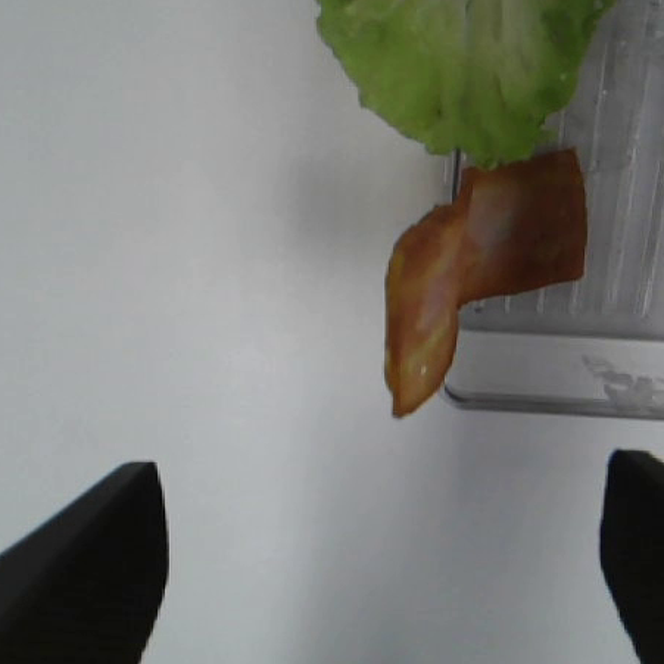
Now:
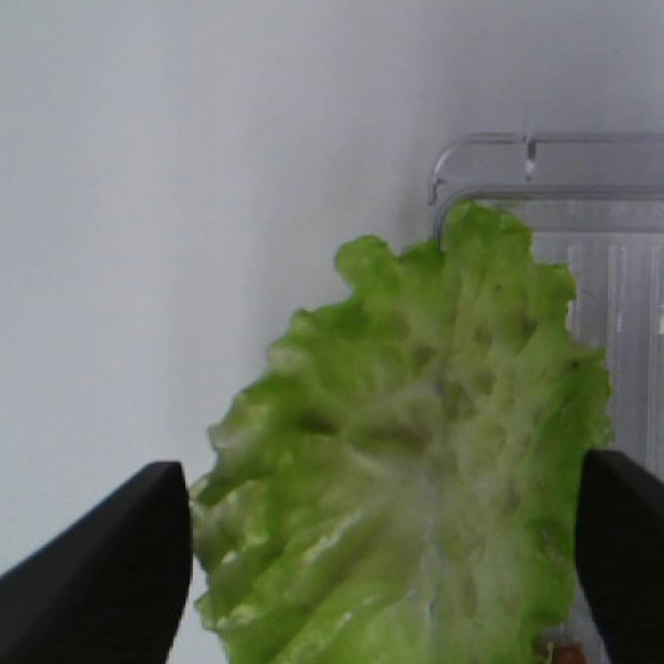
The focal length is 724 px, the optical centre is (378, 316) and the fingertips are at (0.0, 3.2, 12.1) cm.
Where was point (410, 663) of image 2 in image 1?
[448, 48]
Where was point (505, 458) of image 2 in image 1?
out of view
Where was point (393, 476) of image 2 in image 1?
out of view
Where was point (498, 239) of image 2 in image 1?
out of view
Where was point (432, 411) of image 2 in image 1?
out of view
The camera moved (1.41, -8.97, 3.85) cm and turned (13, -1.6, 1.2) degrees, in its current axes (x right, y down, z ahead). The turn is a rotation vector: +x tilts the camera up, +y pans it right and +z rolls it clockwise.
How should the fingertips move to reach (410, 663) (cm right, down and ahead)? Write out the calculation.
In image 1: (448, 48)
Lens distortion: small
Without the rotation = (448, 48) rotated by (-13, 1.6, -1.2) degrees = (460, 221)
Disparity in y = 221 − 663 = -442 px
Pixels from centre = 221 − 316 = -95 px
Depth = (focal length × move down − pixels from centre × move ahead) ÷ disparity = (724 × (-8.97) − (-95) × 3.85) ÷ (-442) = (-6494.28 − (-365.75)) ÷ (-442) = -6128.53 ÷ (-442) = 13.9 cm
Right of the camera = (x − centre x) × depth ÷ focal length = (410 − 378) × 13.9 ÷ 724 = 0.6 cm
Down from the camera = (y − centre y) × depth ÷ focal length = (663 − 316) × 13.9 ÷ 724 = 6.7 cm
From the fingertips = (right, down, depth) − fingertips = (0.6, 6.7, 13.9) − (0.0, 3.2, 12.1) = (0.6, 3.5, 1.8) cm
Between the fingers? no
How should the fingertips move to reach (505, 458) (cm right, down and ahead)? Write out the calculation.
In image 1: out of view, so can't triangulate
Estimated depth ≈ 16.1 cm
Right of the camera = (x − centre x) × depth ÷ focal length = (505 − 378) × 16.1 ÷ 724 = 2.8 cm
Down from the camera = (y − centre y) × depth ÷ focal length = (458 − 316) × 16.1 ÷ 724 = 3.2 cm
From the fingertips = (right, down, depth) − fingertips = (2.8, 3.2, 16.1) − (0.0, 3.2, 12.1) = (2.8, 0.0, 4.0) cm
Between the fingers? no
